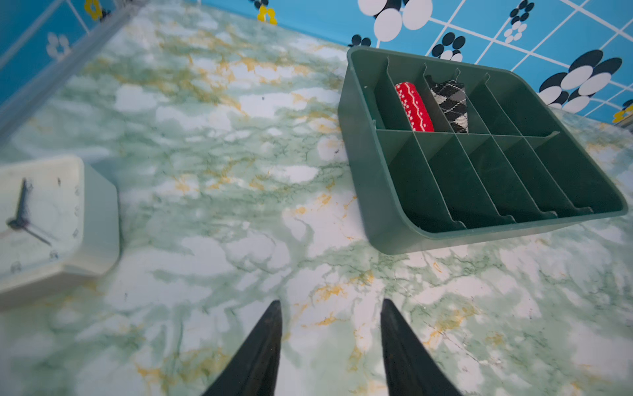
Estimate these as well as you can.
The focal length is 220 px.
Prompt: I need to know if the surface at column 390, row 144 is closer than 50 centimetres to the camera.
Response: yes

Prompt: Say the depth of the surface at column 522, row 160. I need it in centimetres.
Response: It's about 30.0 centimetres away.

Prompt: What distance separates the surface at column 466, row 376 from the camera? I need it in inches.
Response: The camera is 8.0 inches from the surface at column 466, row 376.

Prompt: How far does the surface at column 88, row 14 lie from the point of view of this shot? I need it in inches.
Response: About 13.8 inches.

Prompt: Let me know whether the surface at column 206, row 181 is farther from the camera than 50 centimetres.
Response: no

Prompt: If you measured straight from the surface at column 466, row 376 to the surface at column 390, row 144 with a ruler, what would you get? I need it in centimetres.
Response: Somewhere around 22.3 centimetres.

